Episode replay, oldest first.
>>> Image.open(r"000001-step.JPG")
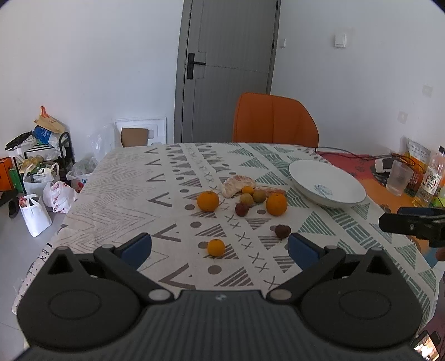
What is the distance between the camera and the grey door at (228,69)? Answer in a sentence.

Measured from the camera, the grey door at (228,69) is 1612 mm away.

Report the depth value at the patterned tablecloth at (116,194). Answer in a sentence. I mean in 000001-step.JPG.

The distance from the camera to the patterned tablecloth at (116,194) is 372 mm.

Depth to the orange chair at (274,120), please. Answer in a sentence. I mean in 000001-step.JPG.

The orange chair at (274,120) appears at a camera distance of 975 mm.

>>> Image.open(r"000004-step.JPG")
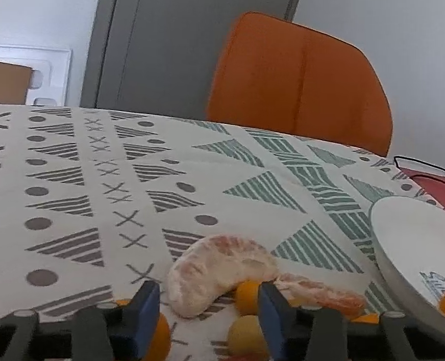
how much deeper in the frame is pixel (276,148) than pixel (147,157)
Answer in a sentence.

With pixel (147,157) set to zero depth, pixel (276,148) sits at 123 mm.

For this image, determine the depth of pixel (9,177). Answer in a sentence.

Pixel (9,177) lies at roughly 267 mm from the camera.

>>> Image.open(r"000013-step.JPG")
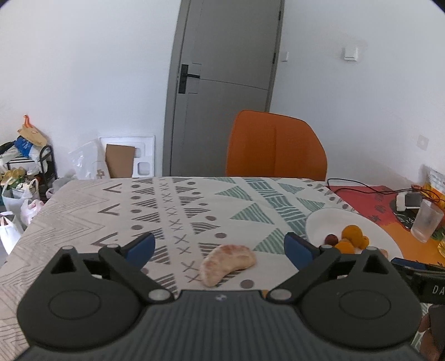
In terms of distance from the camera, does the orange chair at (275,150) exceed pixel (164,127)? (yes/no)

No

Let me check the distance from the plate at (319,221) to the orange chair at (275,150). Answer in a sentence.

The estimated distance from the orange chair at (275,150) to the plate at (319,221) is 539 mm.

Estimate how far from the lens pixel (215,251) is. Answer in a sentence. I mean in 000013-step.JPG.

From where the picture was taken, pixel (215,251) is about 264 mm away.

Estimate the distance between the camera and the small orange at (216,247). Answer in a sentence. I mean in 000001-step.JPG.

The camera sees the small orange at (216,247) at a depth of 274 mm.

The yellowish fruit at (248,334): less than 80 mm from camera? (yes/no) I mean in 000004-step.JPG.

No

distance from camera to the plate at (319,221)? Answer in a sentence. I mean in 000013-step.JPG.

In camera coordinates, the plate at (319,221) has a depth of 339 mm.

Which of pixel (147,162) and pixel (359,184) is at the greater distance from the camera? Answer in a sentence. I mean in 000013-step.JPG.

Checking pixel (147,162) against pixel (359,184), the farther from the camera turns out to be pixel (147,162).

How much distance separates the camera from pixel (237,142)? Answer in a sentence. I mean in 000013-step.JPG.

Relative to the camera, pixel (237,142) sits at a depth of 706 mm.

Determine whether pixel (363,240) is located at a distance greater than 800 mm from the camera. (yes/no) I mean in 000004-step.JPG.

No

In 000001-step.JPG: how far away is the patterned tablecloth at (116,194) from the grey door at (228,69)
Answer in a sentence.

The distance separating the grey door at (228,69) and the patterned tablecloth at (116,194) is roughly 1640 mm.

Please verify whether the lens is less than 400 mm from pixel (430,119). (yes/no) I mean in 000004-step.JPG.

No

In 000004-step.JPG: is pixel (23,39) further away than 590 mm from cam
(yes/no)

Yes

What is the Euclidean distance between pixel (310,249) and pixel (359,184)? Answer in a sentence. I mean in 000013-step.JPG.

A straight line from pixel (310,249) to pixel (359,184) would be 743 mm long.

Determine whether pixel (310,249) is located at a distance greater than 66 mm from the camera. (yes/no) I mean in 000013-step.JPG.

Yes

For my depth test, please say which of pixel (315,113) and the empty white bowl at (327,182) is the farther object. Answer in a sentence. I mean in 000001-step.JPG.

Of pixel (315,113) and the empty white bowl at (327,182), the more remote from the camera is pixel (315,113).

